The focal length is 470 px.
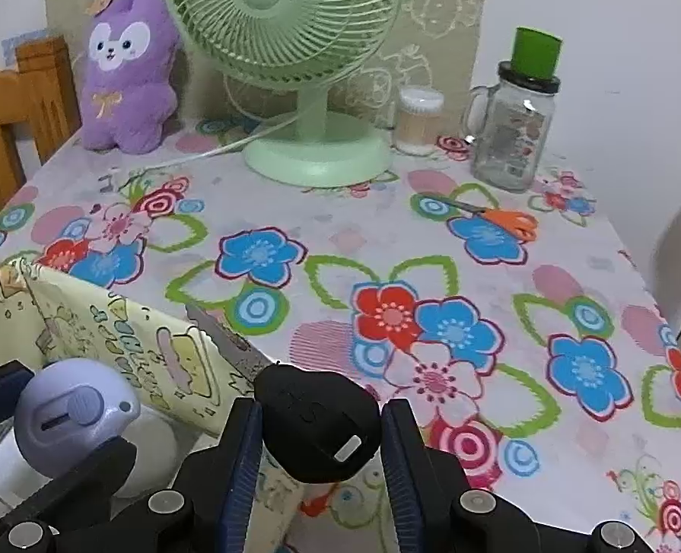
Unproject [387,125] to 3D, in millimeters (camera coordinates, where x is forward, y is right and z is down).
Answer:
(623, 66, -209)

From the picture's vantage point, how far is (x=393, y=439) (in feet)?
0.332

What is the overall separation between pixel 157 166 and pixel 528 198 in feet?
1.421

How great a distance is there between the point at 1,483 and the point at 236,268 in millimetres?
247

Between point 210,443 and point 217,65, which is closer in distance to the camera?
point 210,443

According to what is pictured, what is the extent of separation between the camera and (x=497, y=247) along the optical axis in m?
0.435

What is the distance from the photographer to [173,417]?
24.5 centimetres

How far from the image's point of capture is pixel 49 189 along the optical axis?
1.518 feet

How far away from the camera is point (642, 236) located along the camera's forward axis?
28.52 inches

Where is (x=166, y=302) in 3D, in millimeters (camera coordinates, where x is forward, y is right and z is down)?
(346, -135, 19)

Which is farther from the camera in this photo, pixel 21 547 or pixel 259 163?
pixel 259 163

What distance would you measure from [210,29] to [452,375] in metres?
0.350

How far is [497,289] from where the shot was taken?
1.278 ft

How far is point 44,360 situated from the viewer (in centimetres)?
25.1

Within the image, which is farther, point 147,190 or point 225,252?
point 147,190

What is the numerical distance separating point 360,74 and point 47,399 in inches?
22.11

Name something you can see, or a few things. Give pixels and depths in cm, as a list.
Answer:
- black-handled knife (317,421): 11.9 cm

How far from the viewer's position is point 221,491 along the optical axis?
0.080m
